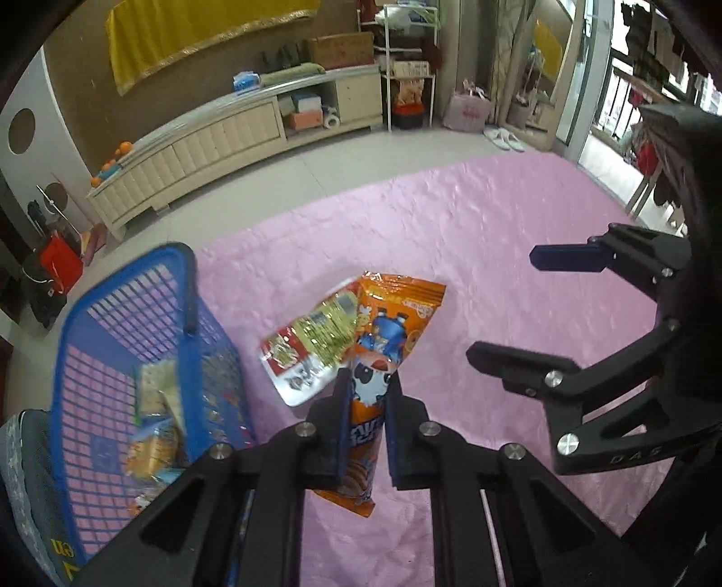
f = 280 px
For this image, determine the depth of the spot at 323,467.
6.5 centimeters
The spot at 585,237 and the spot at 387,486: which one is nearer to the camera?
The spot at 387,486
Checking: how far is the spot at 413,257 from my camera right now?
29.3 centimeters
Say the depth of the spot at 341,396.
9.7 centimeters
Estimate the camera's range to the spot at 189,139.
92.8 centimeters
